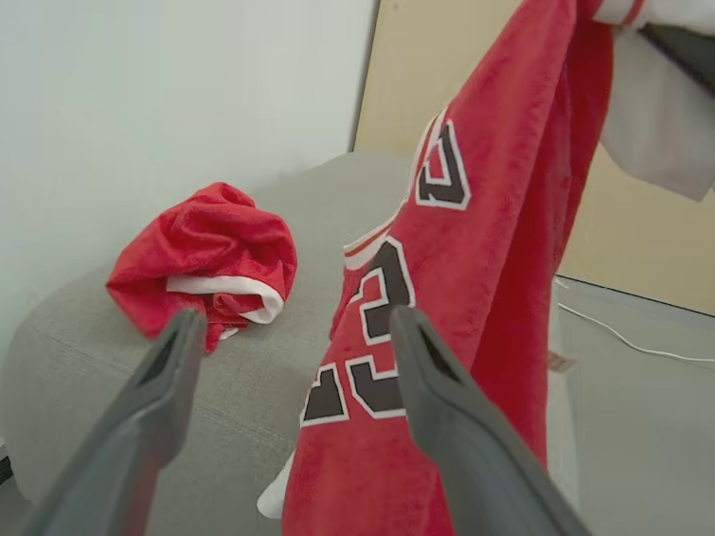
[INFO] more remote of point [686, 488] and point [23, 402]: point [686, 488]
[INFO] depth reading for point [363, 172] (cm): 93.5
[INFO] nearer item, point [250, 283] vs point [293, 122]: point [250, 283]
